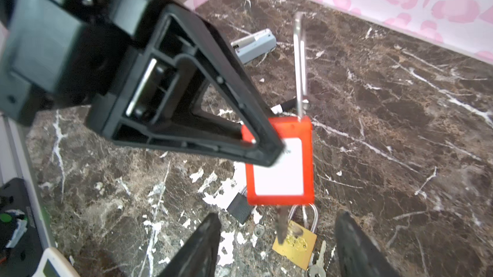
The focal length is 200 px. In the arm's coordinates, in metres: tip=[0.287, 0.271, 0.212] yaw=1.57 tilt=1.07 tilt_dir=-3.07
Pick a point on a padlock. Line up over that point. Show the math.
Padlock: pixel (298, 247)
Where the gripper would land: (293, 242)
Offset right in the image ~ 0.005 m
Offset up in the image ~ -0.005 m
Image right, in the arm's axes = (cos(yaw), sin(yaw)) = (cos(1.57), sin(1.57)) = (0.001, 1.000)
Image up, in the arm's axes = (-sin(yaw), cos(yaw)) = (-1.000, 0.001)
Move = offset right * image right + offset up * image up = 0.005 * (0.001, 1.000) + (-0.005) * (-1.000, 0.001) = (0.005, 0.005) m
Target = tip + move = (0.287, 0.271) + (0.005, 0.005) = (0.292, 0.276) m
Length of the move = sqrt(0.005**2 + 0.005**2) = 0.007 m
Already lined up (within 0.02 m)? 0.007 < 0.02, so yes
